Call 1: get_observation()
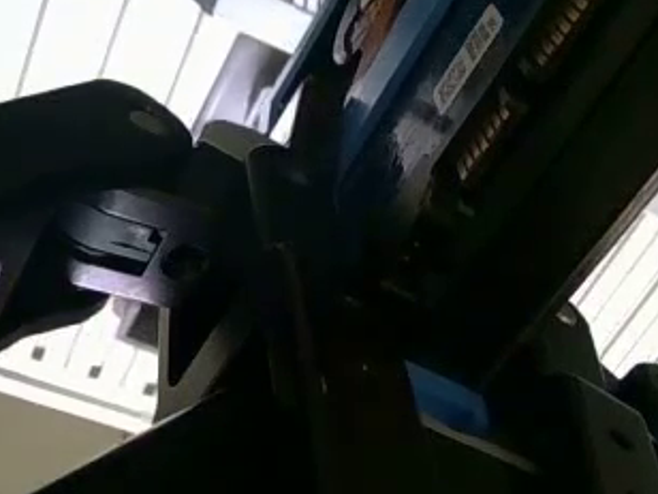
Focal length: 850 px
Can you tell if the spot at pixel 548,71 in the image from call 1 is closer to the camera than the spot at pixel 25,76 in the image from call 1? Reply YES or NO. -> YES
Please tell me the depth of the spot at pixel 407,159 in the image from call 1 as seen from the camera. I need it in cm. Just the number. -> 11.5
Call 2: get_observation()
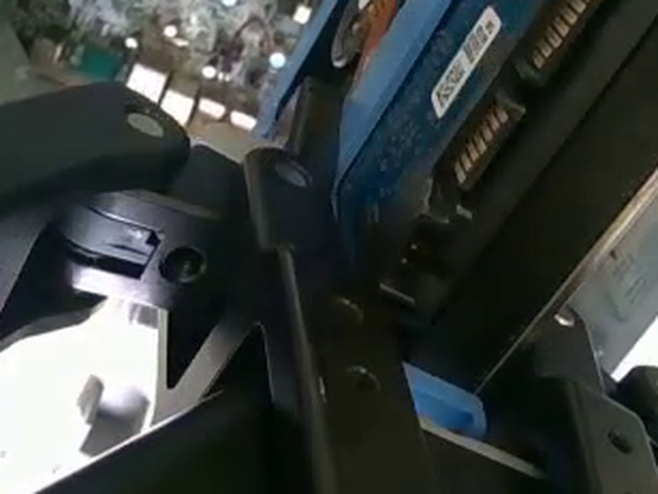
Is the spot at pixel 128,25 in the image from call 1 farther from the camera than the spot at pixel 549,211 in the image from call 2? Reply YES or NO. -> YES
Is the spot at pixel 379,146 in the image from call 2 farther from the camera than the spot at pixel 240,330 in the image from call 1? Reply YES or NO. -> YES
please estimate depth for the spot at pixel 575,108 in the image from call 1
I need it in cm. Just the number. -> 9.6
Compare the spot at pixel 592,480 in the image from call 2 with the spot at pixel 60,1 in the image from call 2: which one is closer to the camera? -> spot at pixel 592,480 in the image from call 2
